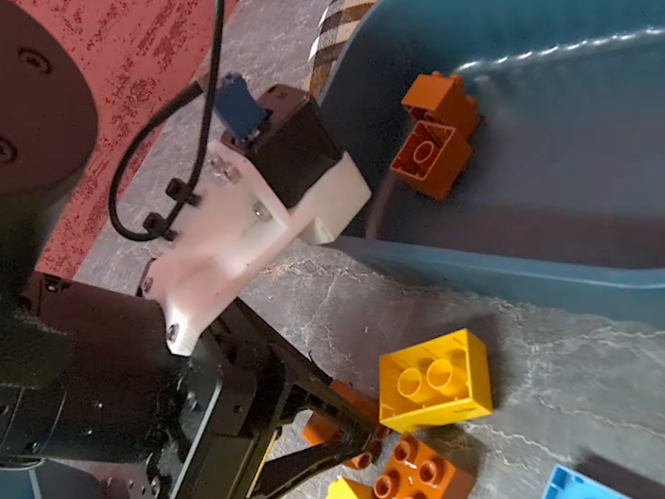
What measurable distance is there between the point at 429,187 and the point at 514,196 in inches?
1.82

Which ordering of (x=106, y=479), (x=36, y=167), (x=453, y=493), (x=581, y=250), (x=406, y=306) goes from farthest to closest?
(x=106, y=479) > (x=406, y=306) > (x=581, y=250) > (x=453, y=493) > (x=36, y=167)

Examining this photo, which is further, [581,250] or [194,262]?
[581,250]

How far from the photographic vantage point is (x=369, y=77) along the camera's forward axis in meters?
0.33

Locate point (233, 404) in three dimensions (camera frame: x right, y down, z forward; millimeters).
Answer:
(-31, 47, 166)

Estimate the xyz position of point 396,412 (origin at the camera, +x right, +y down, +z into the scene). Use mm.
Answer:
(30, 72, 238)

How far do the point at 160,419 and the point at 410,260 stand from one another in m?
0.11

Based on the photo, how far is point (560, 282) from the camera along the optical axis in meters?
0.17

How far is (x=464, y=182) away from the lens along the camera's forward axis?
0.979 ft

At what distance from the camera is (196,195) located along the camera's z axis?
19.4 cm

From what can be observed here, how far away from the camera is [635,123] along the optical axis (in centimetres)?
24.2

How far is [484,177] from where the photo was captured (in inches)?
11.41

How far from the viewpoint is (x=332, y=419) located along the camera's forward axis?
0.21 metres

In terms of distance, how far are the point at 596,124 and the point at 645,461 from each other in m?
0.15

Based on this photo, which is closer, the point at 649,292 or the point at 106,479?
the point at 649,292

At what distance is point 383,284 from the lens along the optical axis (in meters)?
0.31

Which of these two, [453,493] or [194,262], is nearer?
[194,262]

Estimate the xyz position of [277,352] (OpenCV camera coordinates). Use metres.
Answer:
(-0.020, 0.036, 0.191)

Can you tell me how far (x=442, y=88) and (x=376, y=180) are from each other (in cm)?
6.7

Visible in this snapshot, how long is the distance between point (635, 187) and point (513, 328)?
78 mm

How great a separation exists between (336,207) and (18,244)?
0.348ft

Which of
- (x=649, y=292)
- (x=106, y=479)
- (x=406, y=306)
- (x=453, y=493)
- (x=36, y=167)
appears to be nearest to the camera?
(x=36, y=167)

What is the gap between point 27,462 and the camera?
167 mm
